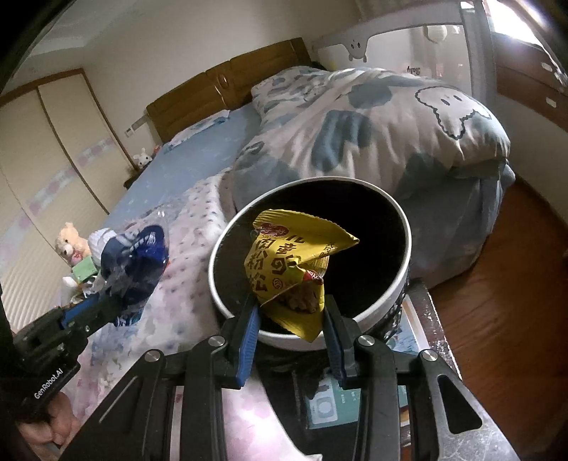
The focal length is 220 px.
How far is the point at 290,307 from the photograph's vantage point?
11.1cm

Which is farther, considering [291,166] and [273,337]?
[291,166]

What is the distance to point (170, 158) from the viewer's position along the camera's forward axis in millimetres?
1324

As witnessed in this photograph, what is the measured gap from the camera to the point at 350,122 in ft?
1.043

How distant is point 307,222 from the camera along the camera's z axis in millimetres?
119

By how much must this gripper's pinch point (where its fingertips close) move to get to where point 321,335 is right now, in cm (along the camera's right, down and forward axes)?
(2.0, 2.5, 0.7)

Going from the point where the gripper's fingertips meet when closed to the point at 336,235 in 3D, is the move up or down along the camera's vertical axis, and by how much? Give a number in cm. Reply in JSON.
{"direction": "up", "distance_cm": 4.1}

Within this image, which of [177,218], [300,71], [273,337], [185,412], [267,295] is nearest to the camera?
[185,412]

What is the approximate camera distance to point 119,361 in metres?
0.184

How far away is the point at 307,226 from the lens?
0.119 m

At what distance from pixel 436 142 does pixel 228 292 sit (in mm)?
357

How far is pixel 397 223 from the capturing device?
186 mm

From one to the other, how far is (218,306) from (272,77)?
2126 mm

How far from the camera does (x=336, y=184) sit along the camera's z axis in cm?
25.6

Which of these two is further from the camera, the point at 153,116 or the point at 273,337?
the point at 153,116

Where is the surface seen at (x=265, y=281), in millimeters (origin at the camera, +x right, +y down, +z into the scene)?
(-12, 19, 107)

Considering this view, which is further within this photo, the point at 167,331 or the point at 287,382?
the point at 167,331

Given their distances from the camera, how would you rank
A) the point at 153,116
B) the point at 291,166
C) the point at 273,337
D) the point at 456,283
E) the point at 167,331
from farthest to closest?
1. the point at 153,116
2. the point at 456,283
3. the point at 291,166
4. the point at 167,331
5. the point at 273,337

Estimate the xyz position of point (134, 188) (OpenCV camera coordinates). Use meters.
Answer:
(-1.035, -0.367, 1.169)

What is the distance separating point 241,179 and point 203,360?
0.351 m

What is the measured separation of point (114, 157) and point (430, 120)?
2806mm

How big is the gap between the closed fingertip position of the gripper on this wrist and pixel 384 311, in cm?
7.0

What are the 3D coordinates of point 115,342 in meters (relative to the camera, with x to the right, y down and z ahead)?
(-0.243, 0.138, 0.210)

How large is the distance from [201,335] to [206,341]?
0.125 m

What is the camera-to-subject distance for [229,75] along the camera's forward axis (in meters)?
1.615

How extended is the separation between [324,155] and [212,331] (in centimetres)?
28.1

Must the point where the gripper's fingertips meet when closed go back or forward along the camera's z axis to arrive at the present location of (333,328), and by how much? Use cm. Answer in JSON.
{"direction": "back", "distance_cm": 4.2}
